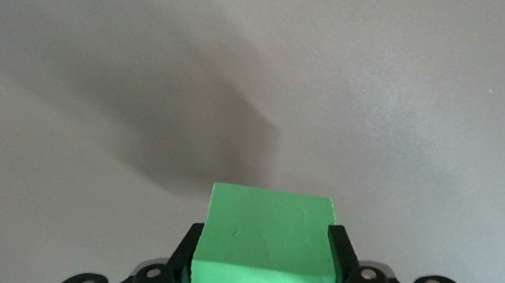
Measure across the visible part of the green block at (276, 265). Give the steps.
Physical span ≈ 5.2 cm
Endpoints: (194, 257), (333, 271)
Apparent span = √((333 - 194)² + (271 - 257)²) = 140 px
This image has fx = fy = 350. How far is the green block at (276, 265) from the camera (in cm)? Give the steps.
Depth = focal length × physical span / apparent span = 350 × 5.2 / 140 = 13.0 cm
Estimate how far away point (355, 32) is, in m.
0.216
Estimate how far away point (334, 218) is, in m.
0.165
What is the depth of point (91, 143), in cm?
22.3
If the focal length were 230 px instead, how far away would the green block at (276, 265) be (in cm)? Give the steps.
Depth = focal length × physical span / apparent span = 230 × 5.2 / 140 = 8.5 cm
